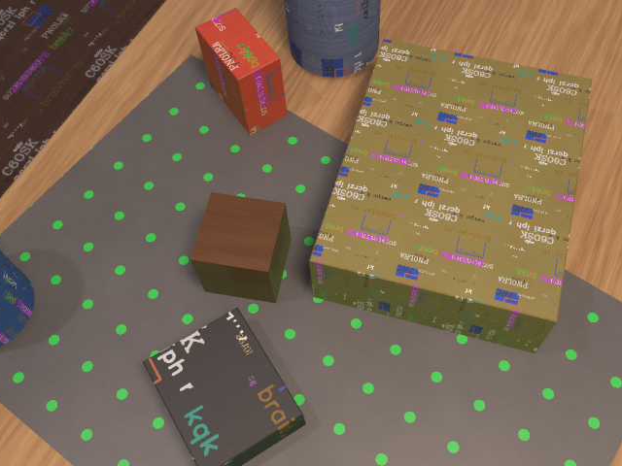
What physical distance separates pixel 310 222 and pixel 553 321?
0.628 feet

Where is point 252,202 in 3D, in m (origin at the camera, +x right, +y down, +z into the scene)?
(-0.040, -0.021, 0.475)

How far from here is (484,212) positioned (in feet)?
1.487

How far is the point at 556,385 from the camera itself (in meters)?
0.456

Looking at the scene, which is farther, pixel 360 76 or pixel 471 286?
pixel 360 76

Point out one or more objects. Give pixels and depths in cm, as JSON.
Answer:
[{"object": "box", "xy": [456, 195], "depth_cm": 46.0}, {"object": "block", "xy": [242, 247], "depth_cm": 45.9}]

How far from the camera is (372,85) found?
0.508 m

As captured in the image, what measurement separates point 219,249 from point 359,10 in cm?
21.4

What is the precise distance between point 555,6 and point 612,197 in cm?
20.0

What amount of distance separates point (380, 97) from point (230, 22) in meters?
0.130

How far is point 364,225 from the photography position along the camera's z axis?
453 mm

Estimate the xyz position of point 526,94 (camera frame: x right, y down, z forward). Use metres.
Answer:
(0.154, -0.099, 0.497)

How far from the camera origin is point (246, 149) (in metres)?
0.560

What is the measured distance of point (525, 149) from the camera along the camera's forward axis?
0.475 meters

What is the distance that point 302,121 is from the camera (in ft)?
1.869

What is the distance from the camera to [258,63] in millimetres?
512

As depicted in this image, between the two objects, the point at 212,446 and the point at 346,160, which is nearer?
the point at 212,446

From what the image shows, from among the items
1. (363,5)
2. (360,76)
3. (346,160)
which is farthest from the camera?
(360,76)
